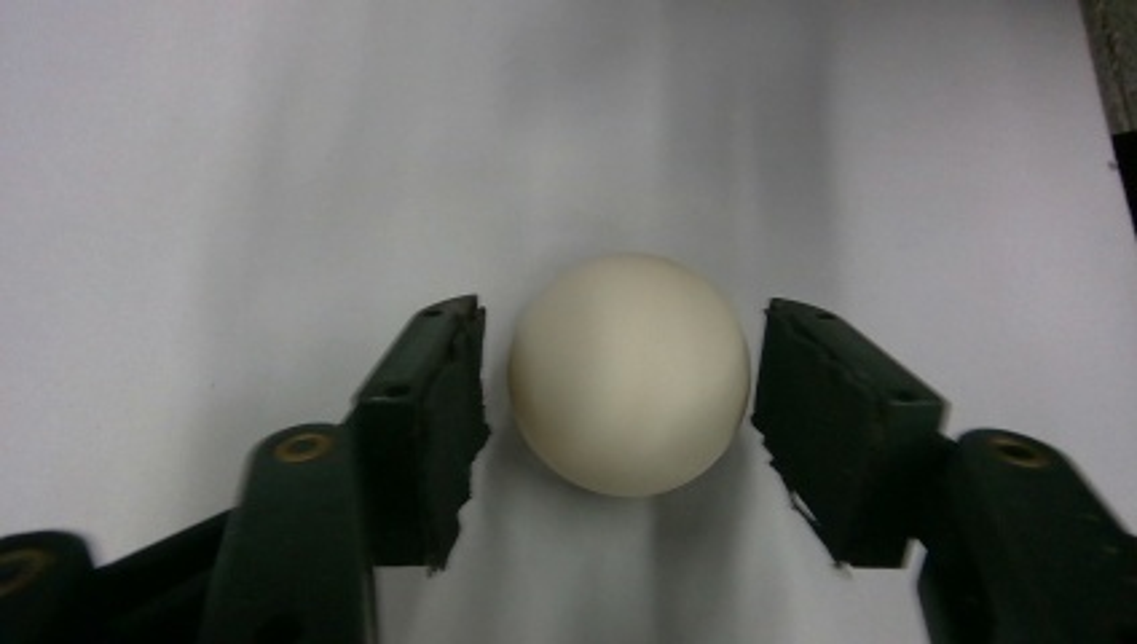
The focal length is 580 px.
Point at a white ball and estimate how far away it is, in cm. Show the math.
Position in the image: (628, 355)
Edges: (630, 256), (630, 495)
Size in the image = 495 - 256 = 239 px
True size ≈ 3.7 cm
Distance from the camera = focal length × true size / size in the image = 580 × 3.7 / 239 = 9.0 cm
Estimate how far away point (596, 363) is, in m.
0.09
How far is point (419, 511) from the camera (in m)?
0.07
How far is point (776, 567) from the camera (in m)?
0.11
